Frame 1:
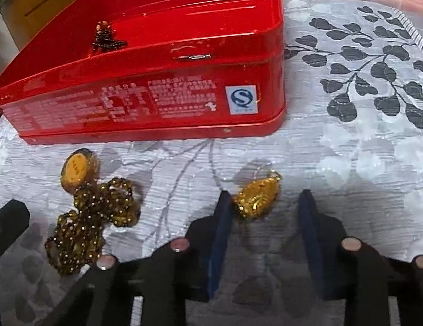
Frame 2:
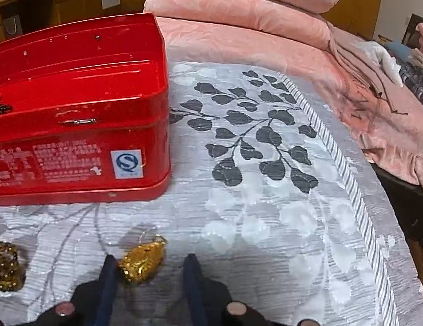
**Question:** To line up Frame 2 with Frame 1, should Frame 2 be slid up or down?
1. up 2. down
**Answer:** 1.

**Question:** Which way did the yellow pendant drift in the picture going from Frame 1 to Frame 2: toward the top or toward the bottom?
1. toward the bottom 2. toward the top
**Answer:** 1.

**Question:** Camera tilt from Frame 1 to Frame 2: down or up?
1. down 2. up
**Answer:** 2.

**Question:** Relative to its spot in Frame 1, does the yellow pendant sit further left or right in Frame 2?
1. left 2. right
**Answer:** 1.

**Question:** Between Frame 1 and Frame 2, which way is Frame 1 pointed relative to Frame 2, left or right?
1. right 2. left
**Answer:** 2.

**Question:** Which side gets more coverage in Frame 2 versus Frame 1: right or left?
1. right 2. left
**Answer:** 1.

